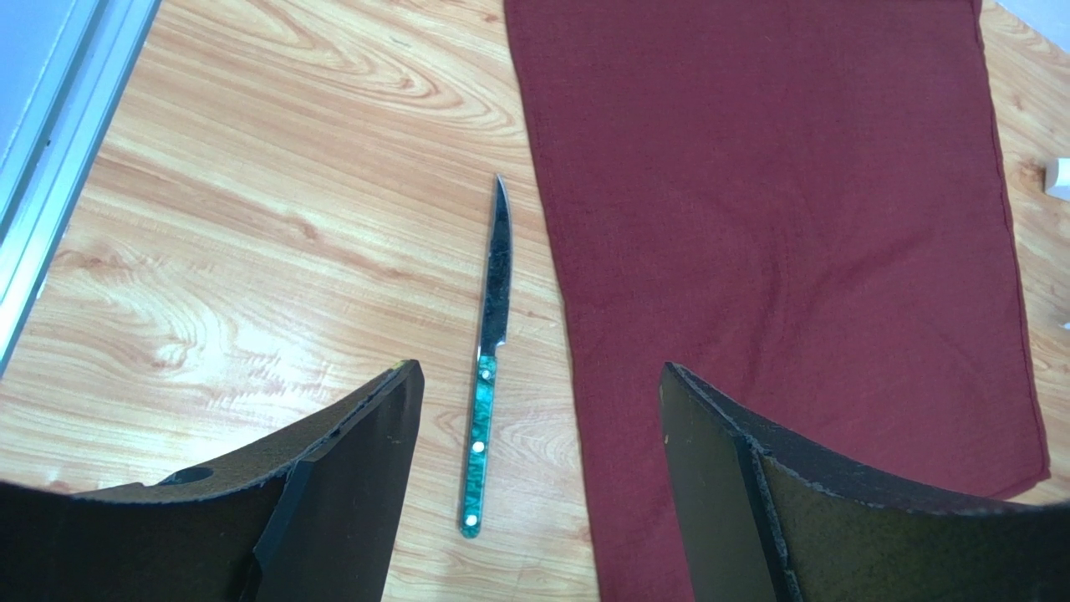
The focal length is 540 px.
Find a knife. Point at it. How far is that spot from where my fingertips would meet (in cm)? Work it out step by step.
Where the fingertips would meet: at (539, 375), depth ~ 14.9 cm
Knife: at (487, 339), depth ~ 35.8 cm
Forward = object depth - fingertip depth = 35.8 - 14.9 = 20.9 cm
Right of the fingertips ~ -3.5 cm
Down from the fingertips ~ 0.3 cm
Total distance = sqrt(forward**2 + right**2 + down**2) = sqrt(20.9**2 + (-3.5)**2 + 0.3**2) = 21.2 cm
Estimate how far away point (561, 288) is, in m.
0.379
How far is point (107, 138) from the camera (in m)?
0.296
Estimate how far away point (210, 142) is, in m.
0.312
